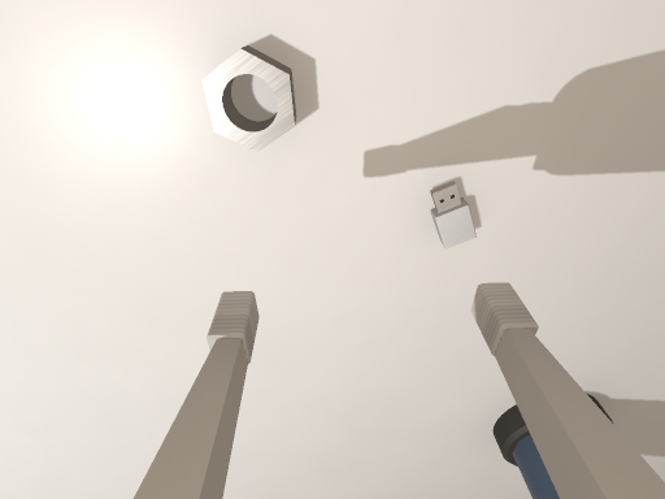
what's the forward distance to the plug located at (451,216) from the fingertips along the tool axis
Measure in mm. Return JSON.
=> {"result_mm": 74}
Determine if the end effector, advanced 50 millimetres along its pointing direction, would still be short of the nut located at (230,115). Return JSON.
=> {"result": true}
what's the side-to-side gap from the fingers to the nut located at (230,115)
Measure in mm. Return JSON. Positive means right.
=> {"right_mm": -49}
